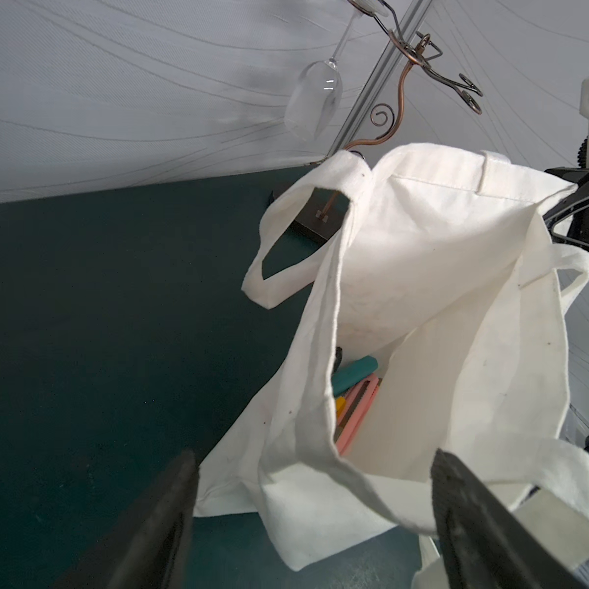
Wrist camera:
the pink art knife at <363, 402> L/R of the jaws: right
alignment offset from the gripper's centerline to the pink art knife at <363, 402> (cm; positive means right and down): [5, 18]
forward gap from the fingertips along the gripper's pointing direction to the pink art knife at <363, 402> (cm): 20
